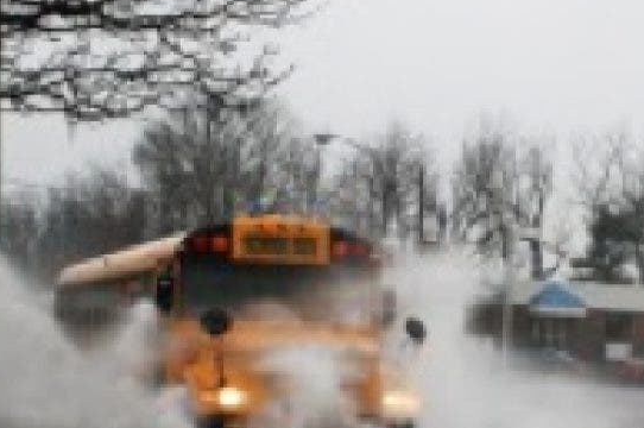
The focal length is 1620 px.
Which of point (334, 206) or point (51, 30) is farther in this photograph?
point (334, 206)

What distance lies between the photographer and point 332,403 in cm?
1683

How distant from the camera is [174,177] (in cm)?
5622

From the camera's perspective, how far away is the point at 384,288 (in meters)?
17.7

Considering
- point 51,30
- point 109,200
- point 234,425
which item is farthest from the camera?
point 109,200

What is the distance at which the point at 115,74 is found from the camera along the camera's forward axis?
1143cm

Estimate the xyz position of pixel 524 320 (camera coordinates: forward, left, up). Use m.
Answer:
(58.06, -7.31, -3.83)

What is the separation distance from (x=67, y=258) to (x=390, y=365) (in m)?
45.7

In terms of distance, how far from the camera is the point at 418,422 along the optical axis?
18604mm

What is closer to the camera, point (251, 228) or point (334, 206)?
point (251, 228)

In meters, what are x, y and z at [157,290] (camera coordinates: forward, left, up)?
(16.97, 1.71, -0.80)

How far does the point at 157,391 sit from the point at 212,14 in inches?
274

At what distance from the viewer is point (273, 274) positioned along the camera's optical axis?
56.9 ft

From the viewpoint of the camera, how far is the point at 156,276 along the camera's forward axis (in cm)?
1764

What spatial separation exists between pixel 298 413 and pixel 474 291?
4889 mm

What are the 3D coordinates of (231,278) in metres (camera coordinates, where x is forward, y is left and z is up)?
(17.26, 0.97, -0.69)

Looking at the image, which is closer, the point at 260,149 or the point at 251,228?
the point at 251,228

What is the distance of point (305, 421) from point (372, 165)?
61.5 metres

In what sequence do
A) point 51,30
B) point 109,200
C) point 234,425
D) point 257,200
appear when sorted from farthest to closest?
1. point 109,200
2. point 257,200
3. point 234,425
4. point 51,30

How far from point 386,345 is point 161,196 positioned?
4222 cm

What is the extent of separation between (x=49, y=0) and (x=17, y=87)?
669 mm

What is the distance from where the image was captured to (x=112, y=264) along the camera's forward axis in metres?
21.3

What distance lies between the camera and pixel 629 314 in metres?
79.1
